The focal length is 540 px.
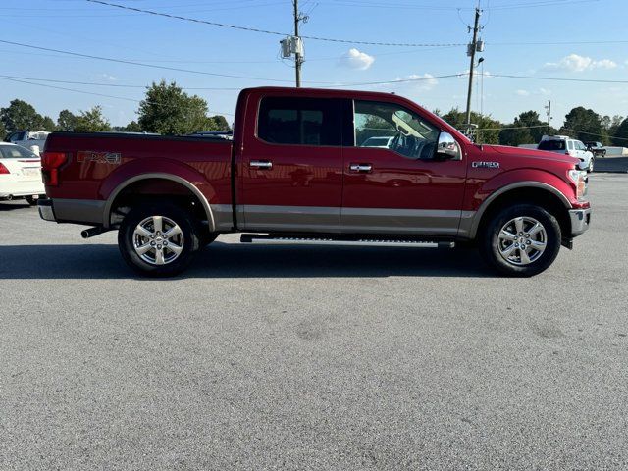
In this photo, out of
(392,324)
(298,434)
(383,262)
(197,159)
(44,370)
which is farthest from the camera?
(383,262)

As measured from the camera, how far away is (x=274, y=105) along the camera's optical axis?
20.0 feet

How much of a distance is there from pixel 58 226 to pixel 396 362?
27.1 ft

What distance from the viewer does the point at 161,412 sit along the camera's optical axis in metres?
3.09

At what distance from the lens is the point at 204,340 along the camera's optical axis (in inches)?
165

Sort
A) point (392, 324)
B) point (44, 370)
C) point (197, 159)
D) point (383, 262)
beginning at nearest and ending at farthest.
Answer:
point (44, 370), point (392, 324), point (197, 159), point (383, 262)

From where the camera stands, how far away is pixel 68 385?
3.43 metres

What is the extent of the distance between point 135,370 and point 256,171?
9.49 ft

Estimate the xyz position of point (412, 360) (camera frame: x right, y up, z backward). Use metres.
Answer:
(0.71, -0.90, -3.83)

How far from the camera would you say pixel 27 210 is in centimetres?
1246

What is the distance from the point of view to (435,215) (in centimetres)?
606

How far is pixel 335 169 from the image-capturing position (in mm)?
5941

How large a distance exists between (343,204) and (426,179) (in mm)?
959

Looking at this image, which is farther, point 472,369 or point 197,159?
point 197,159

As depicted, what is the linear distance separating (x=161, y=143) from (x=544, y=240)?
447 cm

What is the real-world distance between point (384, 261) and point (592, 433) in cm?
430

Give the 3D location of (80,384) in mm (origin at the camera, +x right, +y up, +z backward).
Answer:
(-1499, -956, -3443)

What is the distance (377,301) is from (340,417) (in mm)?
2296

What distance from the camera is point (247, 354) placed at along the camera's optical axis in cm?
393

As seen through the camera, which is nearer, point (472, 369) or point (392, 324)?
point (472, 369)

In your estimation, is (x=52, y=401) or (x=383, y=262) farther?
(x=383, y=262)

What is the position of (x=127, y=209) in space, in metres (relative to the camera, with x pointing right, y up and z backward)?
(-2.27, 0.32, -6.49)

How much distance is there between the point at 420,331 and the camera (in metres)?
4.43
